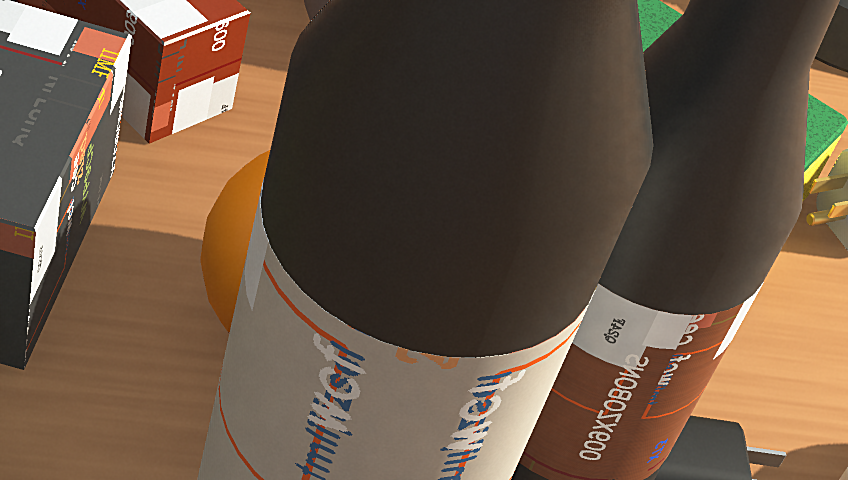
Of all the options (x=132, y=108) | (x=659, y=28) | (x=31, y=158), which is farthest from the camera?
(x=659, y=28)

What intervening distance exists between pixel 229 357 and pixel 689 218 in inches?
4.43

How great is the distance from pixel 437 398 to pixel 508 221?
52 millimetres

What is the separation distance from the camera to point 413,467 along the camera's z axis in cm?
36.0

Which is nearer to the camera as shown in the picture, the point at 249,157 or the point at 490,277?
the point at 490,277

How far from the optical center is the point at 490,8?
0.961ft

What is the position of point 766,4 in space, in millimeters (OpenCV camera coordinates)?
(75, -51, 360)

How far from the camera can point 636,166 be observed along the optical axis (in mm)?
324

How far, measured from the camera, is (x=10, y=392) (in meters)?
0.49

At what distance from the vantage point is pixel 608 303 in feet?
1.35

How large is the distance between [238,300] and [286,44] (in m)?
0.27

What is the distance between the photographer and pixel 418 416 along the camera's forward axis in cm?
34.7

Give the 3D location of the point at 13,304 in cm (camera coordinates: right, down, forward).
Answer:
(-11.8, 1.9, 47.4)

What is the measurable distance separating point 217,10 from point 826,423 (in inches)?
9.76

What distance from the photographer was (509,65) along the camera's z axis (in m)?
0.30

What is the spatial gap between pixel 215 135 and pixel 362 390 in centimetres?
25.7

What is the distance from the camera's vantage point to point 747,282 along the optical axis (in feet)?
1.34

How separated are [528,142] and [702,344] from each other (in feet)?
0.45

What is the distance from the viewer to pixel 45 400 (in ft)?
1.60

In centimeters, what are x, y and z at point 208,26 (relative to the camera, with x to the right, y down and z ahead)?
(-7.2, -7.1, 55.2)

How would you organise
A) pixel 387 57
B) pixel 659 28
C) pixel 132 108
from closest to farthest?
pixel 387 57
pixel 132 108
pixel 659 28

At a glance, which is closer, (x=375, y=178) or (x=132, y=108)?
(x=375, y=178)

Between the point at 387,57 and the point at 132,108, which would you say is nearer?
the point at 387,57
